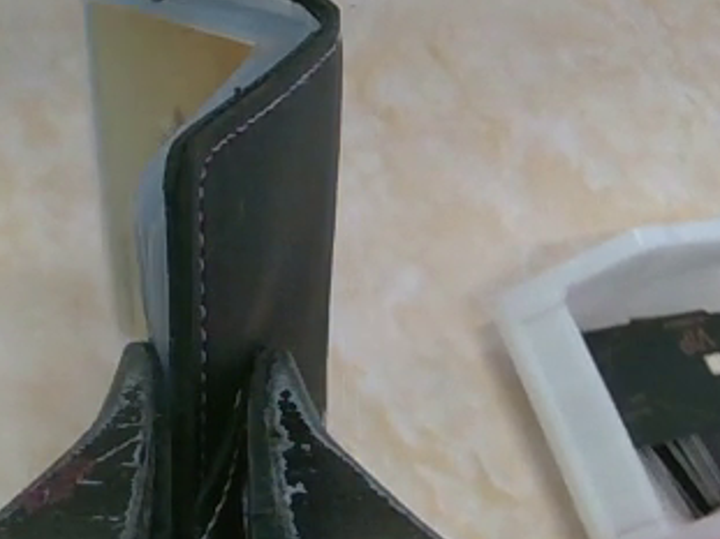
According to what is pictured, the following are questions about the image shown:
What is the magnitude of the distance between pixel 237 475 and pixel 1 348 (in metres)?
0.271

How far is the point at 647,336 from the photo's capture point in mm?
457

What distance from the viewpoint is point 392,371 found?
0.426 meters

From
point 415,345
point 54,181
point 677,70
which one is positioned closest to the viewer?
point 54,181

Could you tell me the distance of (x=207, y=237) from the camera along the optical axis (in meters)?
0.118

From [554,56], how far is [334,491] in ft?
1.676

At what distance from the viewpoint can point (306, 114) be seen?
0.148 m

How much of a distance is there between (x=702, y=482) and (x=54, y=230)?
29.0 centimetres

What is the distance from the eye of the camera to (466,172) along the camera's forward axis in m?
0.501

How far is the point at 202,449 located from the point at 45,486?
0.018m

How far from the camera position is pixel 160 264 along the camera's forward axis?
0.383 feet

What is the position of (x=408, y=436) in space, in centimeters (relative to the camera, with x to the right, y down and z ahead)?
(1.9, 6.7, 41.4)

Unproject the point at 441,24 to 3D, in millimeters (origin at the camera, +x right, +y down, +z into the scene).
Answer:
(43, -134, 551)

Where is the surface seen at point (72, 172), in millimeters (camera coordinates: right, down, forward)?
(-122, -41, 413)

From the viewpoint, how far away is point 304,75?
147 mm

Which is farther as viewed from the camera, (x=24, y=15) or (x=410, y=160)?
(x=410, y=160)

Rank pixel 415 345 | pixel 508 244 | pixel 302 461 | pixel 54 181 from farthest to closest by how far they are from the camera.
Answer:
pixel 508 244 → pixel 415 345 → pixel 54 181 → pixel 302 461

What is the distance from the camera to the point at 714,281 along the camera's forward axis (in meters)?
0.464

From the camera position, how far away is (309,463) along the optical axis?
0.100 m

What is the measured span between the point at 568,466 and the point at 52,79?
0.891 ft

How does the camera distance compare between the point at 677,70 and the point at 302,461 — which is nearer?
the point at 302,461

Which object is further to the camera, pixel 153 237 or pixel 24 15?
pixel 24 15

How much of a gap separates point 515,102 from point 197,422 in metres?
0.449
